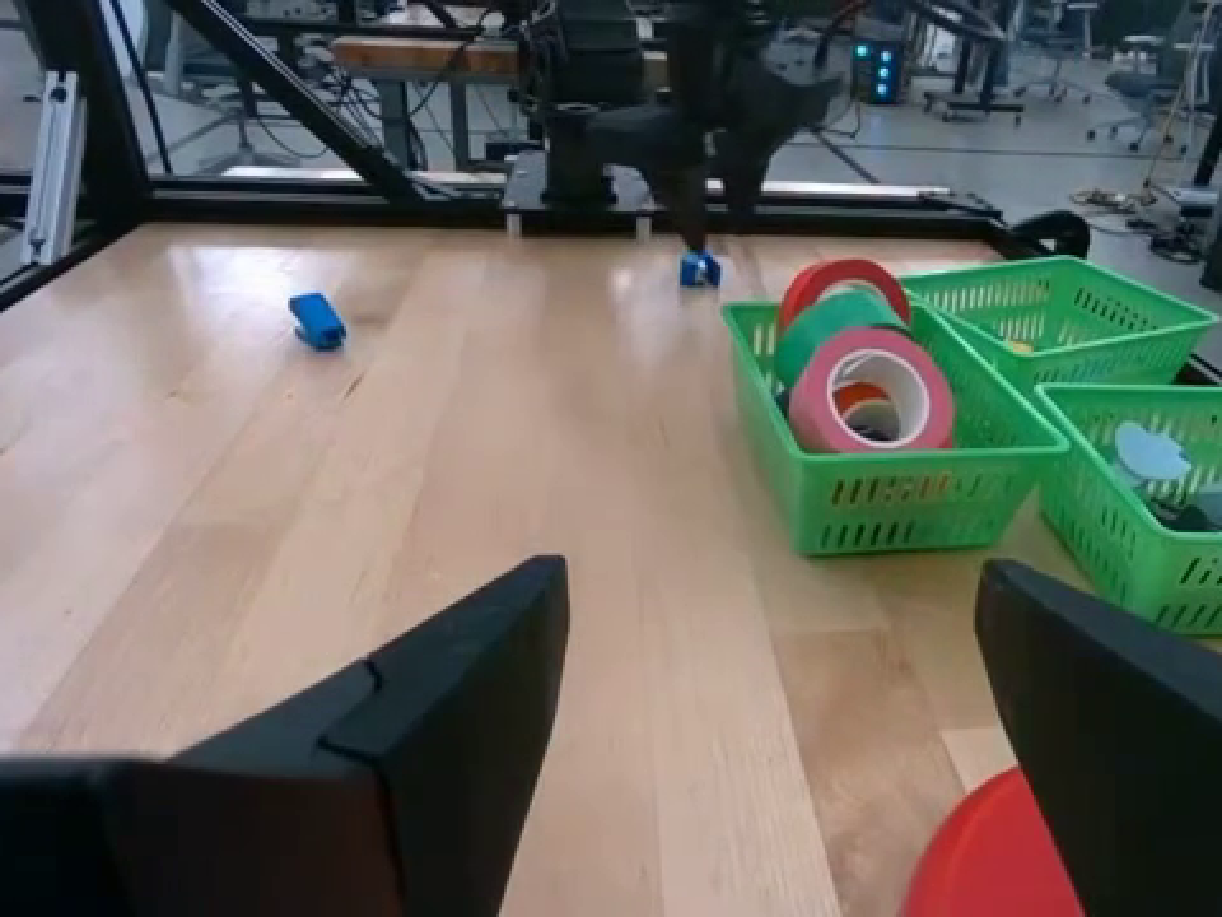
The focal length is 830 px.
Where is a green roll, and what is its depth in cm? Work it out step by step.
Pixel: (851, 309)
Endpoints: (774, 358), (886, 305)
Size in the image = sqrt((886 - 774)^2 + (358 - 305)^2) = 124 px
Real size ≈ 5.6 cm
Depth = focal length * real size / size in the image = 830 * 5.6 / 124 = 37.5 cm
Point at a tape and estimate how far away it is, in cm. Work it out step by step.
Pixel: (869, 355)
Endpoints: (793, 390), (950, 390)
Size in the image = 950 - 793 = 157 px
Real size ≈ 6.4 cm
Depth = focal length * real size / size in the image = 830 * 6.4 / 157 = 33.8 cm
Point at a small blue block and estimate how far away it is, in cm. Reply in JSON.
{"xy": [319, 329], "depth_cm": 47.1}
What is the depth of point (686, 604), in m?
0.31
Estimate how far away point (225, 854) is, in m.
0.04
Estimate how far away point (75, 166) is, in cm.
58.6
